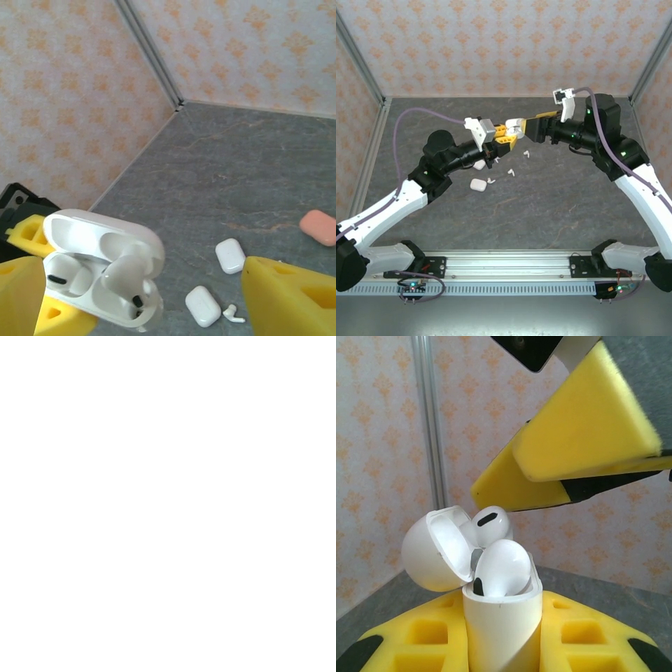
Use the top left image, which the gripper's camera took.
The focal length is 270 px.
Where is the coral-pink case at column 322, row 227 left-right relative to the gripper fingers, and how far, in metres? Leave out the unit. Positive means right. 0.283
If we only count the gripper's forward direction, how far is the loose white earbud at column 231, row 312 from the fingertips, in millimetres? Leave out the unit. 211
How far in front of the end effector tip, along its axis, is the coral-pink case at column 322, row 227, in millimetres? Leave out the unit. 271
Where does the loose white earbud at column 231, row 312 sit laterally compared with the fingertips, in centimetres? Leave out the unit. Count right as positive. 13.8
